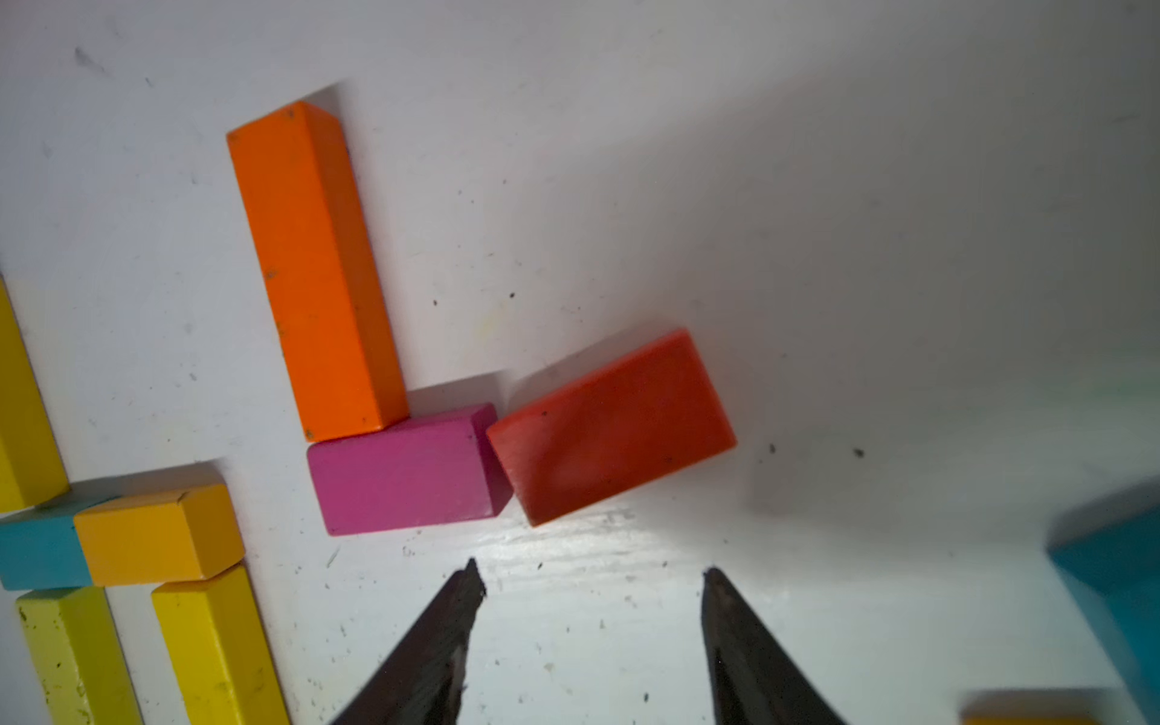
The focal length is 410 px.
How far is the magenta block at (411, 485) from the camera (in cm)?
11.8
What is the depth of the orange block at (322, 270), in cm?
11.8
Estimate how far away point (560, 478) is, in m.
0.11
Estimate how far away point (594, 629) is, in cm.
13.0
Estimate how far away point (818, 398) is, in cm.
10.6
